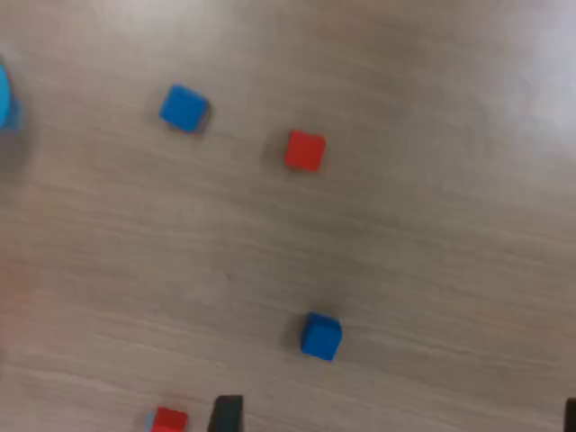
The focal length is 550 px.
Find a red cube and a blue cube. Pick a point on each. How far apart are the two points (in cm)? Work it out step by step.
Red cube: at (307, 148), depth ≈ 39.4 cm
Blue cube: at (322, 330), depth ≈ 42.1 cm
Offset in the image plane ≈ 13.7 cm
Depth offset = 42.1 − 39.4 = 2.7 cm
Straight-line distance = √(offset in the image plane² + depth offset²) = √(13.7² + 2.7²) = 14.0 cm
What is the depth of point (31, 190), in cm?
41.9
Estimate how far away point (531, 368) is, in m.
0.464
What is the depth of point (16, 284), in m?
0.433
